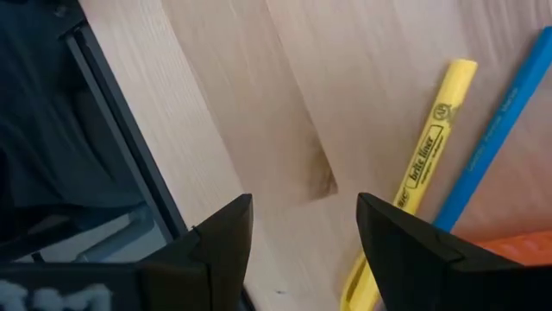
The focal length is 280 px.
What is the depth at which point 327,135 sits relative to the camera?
0.424 ft

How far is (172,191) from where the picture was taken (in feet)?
0.52

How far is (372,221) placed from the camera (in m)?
0.09

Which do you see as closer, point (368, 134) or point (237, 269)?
point (237, 269)

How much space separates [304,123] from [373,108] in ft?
0.10

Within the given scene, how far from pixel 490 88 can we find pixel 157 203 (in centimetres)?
17.5

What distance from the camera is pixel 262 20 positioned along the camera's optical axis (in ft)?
0.41

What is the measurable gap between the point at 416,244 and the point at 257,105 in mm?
92

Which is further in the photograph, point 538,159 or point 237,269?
point 538,159

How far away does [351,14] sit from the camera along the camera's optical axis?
0.11m

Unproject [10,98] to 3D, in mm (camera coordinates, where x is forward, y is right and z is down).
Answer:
(328, -320, -68)

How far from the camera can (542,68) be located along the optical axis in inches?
3.91

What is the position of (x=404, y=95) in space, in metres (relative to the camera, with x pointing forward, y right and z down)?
(0.117, 0.053, -0.026)

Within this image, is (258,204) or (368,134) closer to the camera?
(368,134)

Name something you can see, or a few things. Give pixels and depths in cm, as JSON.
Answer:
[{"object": "blue pen", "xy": [492, 148], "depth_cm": 11.0}, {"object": "yellow stick", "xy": [422, 180], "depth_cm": 11.6}]

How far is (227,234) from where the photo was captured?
0.233ft

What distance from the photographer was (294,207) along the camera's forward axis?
0.468 feet

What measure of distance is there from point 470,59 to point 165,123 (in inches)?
5.69
